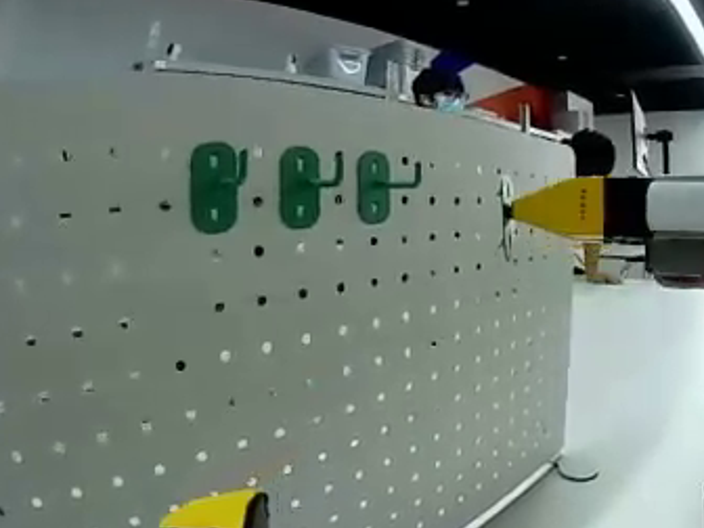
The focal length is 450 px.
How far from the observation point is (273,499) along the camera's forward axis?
244 millimetres

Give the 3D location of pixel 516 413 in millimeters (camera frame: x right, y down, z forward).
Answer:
(154, 146, 390)

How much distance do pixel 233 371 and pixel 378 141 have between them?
0.160 meters

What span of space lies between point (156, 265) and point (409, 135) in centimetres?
17.9

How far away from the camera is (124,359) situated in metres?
0.194

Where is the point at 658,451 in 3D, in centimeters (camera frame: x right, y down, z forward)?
(37.2, 24.1, 42.3)

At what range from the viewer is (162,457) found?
0.670 feet

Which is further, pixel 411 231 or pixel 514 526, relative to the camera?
pixel 514 526

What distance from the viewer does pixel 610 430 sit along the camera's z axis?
504 mm

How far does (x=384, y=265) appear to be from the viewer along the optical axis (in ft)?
0.933

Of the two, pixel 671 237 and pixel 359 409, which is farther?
pixel 359 409

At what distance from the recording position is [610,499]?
361 mm

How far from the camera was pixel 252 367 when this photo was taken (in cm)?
23.6

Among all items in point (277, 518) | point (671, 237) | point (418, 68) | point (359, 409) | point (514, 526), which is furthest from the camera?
point (418, 68)

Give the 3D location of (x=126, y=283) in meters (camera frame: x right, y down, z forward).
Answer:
(-0.110, 0.008, 0.194)

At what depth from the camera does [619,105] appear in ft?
14.769

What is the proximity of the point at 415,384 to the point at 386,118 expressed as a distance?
7.24 inches

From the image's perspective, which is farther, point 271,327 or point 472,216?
point 472,216

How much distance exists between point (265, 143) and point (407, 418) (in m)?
0.208

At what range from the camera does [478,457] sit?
36.1cm

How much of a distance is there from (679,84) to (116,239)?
5673 millimetres

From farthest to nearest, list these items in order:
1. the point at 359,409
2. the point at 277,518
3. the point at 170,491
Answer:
the point at 359,409, the point at 277,518, the point at 170,491

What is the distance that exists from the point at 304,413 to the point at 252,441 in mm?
37
